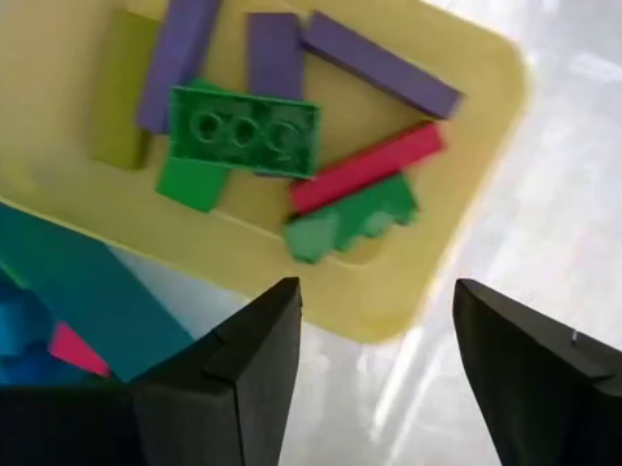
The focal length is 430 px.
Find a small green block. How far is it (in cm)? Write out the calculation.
Pixel: (237, 130)
Edges: (171, 120), (318, 142)
Size in pixels = √((318 - 171)² + (142 - 120)²) = 149 px
Real size ≈ 6.8 cm
Depth = focal length × real size / size in pixels = 430 × 6.8 / 149 = 19.6 cm
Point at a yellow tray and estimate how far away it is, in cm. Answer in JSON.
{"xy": [237, 260], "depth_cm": 19.9}
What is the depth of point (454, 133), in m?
0.214
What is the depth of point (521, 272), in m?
0.239
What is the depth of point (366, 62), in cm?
18.8
